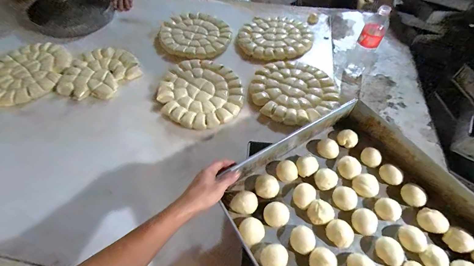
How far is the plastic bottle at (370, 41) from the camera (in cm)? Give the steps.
Edges: (390, 6), (349, 76)
True span ≈ 26.1 cm
Span in the image = √((390 − 349)² + (76 − 6)²) = 81 px
Focal length ≈ 230 px
Depth = focal length × true span / span in the image = 230 × 26.1 / 81 = 74.1 cm
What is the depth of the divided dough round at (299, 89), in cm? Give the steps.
Edges: (248, 92), (339, 92)
True span ≈ 29.6 cm
Span in the image = 339 − 248 = 91 px
Depth = focal length × true span / span in the image = 230 × 29.6 / 91 = 74.8 cm
